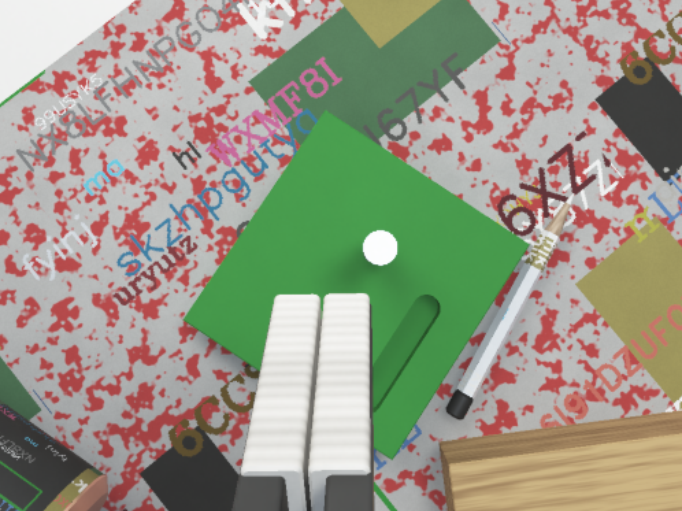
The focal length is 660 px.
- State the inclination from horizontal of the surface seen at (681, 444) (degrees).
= 0
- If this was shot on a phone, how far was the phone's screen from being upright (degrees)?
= 88
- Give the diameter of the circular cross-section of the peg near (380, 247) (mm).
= 10
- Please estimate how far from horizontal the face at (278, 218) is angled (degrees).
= 0
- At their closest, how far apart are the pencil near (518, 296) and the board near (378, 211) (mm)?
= 5
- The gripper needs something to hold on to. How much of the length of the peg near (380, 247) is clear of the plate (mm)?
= 50
